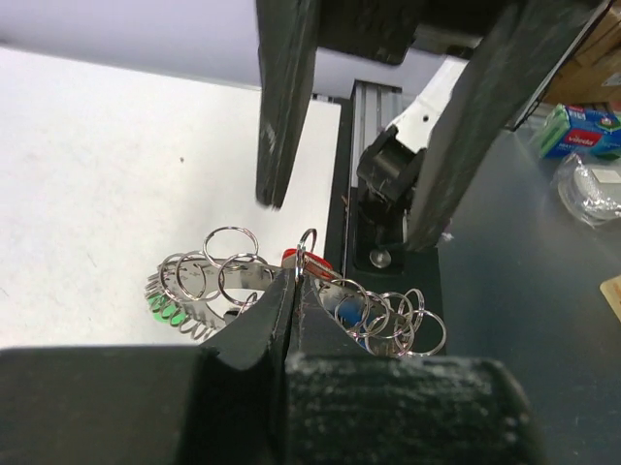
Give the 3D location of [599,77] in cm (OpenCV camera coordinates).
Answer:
(58.1, -31.8, 75.3)

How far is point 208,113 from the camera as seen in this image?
2.116 feet

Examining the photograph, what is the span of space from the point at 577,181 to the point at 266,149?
2.129ft

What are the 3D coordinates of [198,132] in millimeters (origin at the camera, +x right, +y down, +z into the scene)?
(-179, -171, 621)

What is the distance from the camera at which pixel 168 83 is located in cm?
67.3

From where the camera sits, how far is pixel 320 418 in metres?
0.03

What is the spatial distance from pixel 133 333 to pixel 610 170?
74.5 cm

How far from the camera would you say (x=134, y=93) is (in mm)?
651

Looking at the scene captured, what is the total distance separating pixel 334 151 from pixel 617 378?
502 millimetres

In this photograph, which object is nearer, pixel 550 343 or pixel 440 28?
pixel 440 28

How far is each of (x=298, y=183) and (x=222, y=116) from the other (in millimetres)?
186

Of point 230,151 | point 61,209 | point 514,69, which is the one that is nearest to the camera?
point 514,69

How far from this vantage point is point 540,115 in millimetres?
748

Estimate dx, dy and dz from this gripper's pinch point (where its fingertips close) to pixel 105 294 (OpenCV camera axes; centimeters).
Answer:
(-24.3, 5.3, 31.4)

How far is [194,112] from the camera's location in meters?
0.64

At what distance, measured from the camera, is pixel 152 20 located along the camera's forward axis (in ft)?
2.17

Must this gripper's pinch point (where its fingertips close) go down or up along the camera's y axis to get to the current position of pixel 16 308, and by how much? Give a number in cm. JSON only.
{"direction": "down", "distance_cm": 6.7}

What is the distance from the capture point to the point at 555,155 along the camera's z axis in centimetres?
67.4

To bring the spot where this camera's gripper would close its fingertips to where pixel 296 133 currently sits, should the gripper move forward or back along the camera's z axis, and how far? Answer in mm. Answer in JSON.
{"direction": "back", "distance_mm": 30}

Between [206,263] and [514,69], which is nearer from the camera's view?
[514,69]

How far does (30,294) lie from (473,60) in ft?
1.73

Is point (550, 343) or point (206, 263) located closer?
point (206, 263)

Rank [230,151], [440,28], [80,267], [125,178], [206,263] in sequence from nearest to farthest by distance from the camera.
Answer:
[440,28], [206,263], [80,267], [125,178], [230,151]

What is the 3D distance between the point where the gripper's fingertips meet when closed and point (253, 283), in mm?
18

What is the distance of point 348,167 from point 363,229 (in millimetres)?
125

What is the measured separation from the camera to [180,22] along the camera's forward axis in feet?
2.17

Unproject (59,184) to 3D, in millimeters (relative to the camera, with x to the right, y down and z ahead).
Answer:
(-354, -74, 537)
